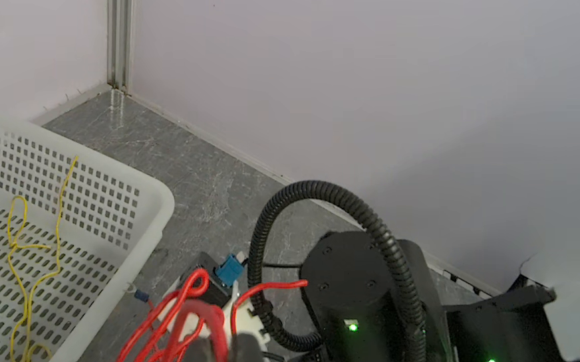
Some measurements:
The surface at x=320, y=283 lies at a distance from the surface at x=468, y=2 of about forty-two centimetres.
From where the picture was taken, the surface at x=424, y=204 is about seventy-one centimetres away.
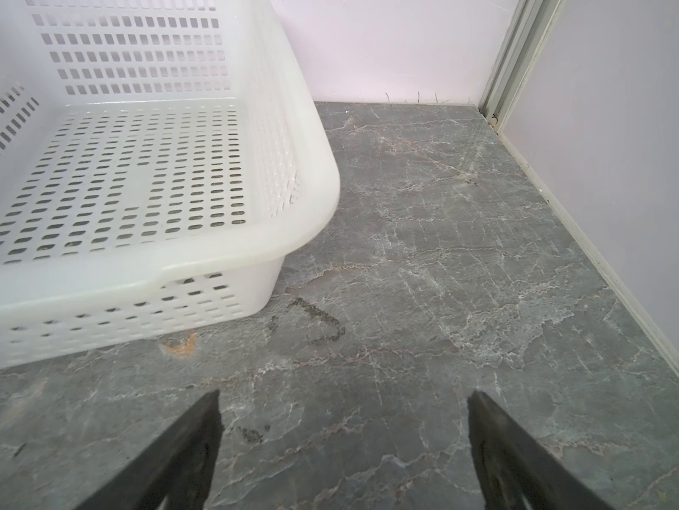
The surface at x=312, y=142 lies at a distance from the surface at x=63, y=297 of about ten centimetres.
From where the picture was taken, the surface at x=582, y=97 is about twenty-nine centimetres away.
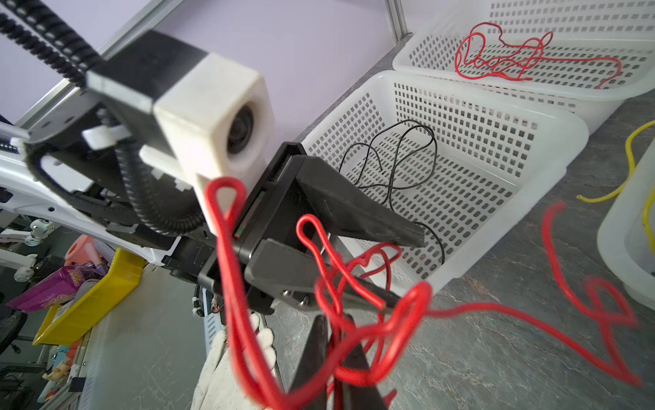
The surface at x=348, y=24 lies at a distance from the surface at x=559, y=62 of about fifty-one centimetres.
From where the picture was taken, the surface at x=70, y=271 is about sixty-eight centimetres away.
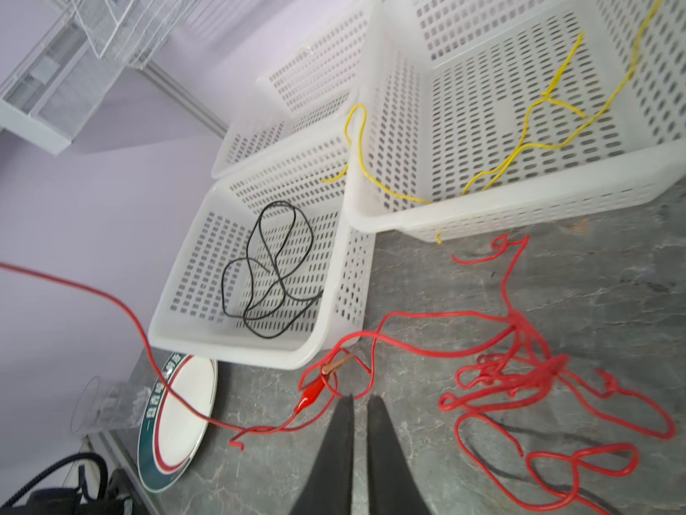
The surface at x=394, y=157 lies at a distance from the surface at x=293, y=355 of about twenty-two centimetres.
From where the picture was taken, the surface at x=293, y=355 is about twenty-four centimetres away.
